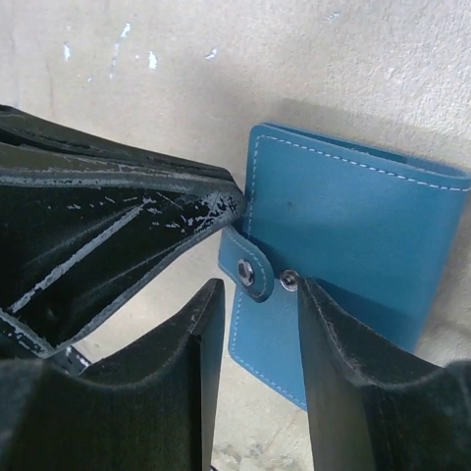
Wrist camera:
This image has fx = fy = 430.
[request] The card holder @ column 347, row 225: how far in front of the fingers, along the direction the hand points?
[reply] 0.008 metres
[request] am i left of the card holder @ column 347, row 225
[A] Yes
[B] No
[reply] [A] Yes
